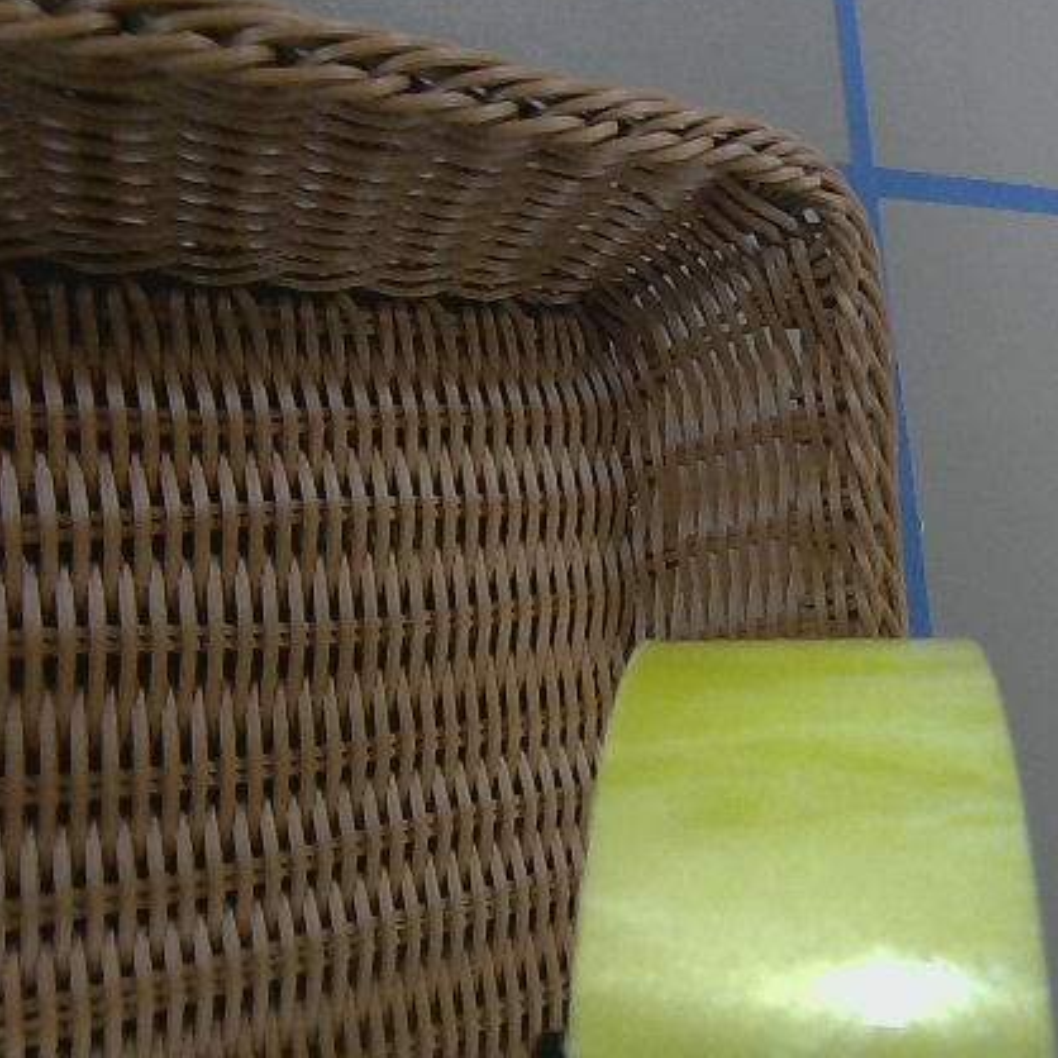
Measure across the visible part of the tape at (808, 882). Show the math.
Real span: about 5.5 cm
Opposite edges: (591, 849), (1026, 849)
Span in pixels = 1026 - 591 = 435 px
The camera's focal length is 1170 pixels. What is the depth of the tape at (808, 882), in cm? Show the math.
Depth = focal length * real span / span in pixels = 1170 * 5.5 / 435 = 14.8 cm
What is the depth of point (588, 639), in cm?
28.8
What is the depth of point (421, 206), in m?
0.234
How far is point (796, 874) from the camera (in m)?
0.144
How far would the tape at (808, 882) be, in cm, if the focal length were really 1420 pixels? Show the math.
Depth = focal length * real span / span in pixels = 1420 * 5.5 / 435 = 18.0 cm
